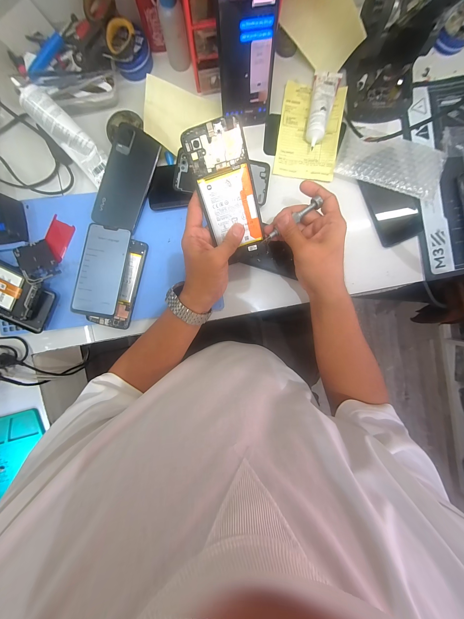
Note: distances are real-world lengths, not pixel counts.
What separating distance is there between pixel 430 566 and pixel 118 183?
0.56 m

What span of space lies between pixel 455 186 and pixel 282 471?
0.54 metres

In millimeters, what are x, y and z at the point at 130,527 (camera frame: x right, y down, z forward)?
(-71, 151, 145)

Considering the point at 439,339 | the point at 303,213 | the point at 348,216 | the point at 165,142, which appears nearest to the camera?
the point at 303,213

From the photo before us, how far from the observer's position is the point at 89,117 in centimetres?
35.1

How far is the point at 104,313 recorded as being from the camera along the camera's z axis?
33.3 cm

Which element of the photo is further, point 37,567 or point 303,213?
point 303,213

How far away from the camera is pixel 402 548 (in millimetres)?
167

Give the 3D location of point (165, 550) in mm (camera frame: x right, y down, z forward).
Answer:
(-43, 155, 134)

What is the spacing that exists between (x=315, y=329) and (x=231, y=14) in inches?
16.81

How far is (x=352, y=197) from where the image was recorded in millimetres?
371

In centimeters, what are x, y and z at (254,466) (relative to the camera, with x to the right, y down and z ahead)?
(2.0, 14.1, 18.9)

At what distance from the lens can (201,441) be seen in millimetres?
204

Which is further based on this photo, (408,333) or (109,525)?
(408,333)

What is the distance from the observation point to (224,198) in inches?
10.84

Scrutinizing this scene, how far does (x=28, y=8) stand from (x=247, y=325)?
2.030 feet

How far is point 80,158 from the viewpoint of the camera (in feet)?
1.10

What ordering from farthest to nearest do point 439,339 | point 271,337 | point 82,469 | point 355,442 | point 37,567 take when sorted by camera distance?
point 439,339
point 271,337
point 355,442
point 82,469
point 37,567

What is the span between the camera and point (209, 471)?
0.581 ft

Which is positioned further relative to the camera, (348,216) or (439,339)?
(439,339)

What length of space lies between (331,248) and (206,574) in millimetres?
305

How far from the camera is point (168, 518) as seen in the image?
148 millimetres

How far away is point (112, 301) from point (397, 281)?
49.3cm
